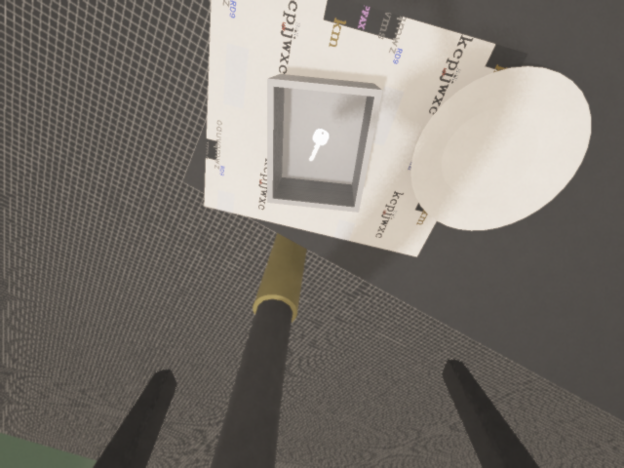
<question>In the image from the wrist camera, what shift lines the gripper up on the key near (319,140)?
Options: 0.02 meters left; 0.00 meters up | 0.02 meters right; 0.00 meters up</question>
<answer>0.02 meters right; 0.00 meters up</answer>
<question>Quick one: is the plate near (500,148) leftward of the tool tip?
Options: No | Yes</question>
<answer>No</answer>
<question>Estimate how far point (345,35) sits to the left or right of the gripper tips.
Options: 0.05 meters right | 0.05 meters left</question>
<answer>0.05 meters right</answer>
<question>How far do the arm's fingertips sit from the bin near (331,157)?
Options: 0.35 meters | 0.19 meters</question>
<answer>0.35 meters</answer>
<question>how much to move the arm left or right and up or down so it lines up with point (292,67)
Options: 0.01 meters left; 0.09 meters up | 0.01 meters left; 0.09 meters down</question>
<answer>0.01 meters left; 0.09 meters up</answer>
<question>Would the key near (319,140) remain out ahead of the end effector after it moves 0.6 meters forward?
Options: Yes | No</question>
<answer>No</answer>
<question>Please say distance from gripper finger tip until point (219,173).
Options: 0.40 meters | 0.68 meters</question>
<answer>0.40 meters</answer>
